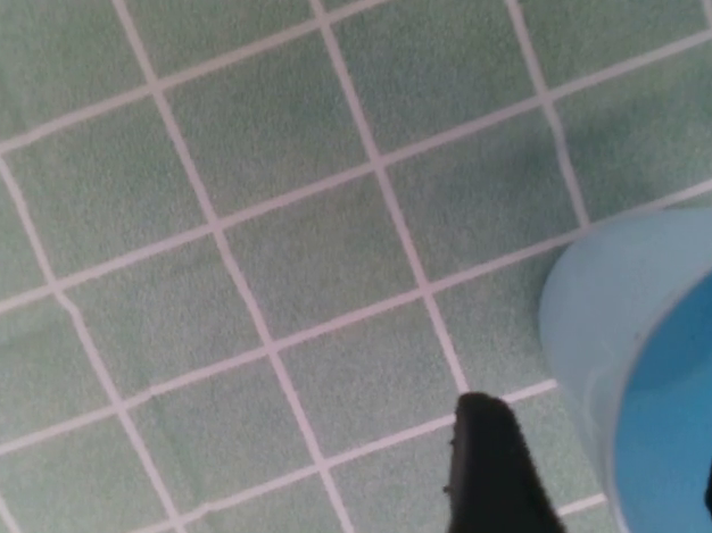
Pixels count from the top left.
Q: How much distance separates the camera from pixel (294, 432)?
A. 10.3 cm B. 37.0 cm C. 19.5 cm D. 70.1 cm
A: C. 19.5 cm
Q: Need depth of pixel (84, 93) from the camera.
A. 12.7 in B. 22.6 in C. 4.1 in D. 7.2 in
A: D. 7.2 in
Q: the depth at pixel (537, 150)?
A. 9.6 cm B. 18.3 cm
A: B. 18.3 cm
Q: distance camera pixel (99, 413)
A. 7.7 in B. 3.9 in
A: A. 7.7 in
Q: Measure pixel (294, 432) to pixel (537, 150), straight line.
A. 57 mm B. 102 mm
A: B. 102 mm
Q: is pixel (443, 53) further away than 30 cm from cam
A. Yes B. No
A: B. No
